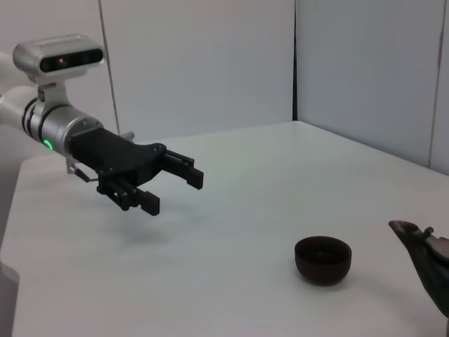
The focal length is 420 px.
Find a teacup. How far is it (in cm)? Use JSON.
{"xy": [322, 260], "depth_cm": 40.8}
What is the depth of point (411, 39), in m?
0.65
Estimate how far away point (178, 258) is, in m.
0.45
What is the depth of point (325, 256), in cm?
40.7
